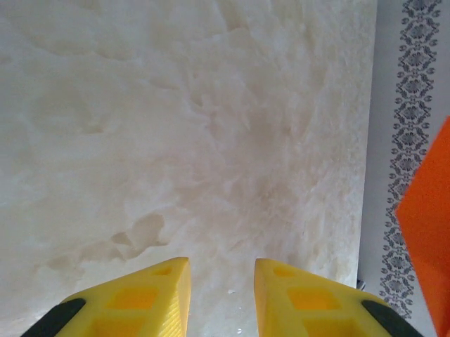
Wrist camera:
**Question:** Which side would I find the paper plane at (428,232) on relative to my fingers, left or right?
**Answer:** right

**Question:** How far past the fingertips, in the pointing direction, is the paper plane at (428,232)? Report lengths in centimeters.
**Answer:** 13.1 cm forward.

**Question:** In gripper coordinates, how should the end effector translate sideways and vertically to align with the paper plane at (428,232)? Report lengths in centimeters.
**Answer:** 18.8 cm right, 8.8 cm down.

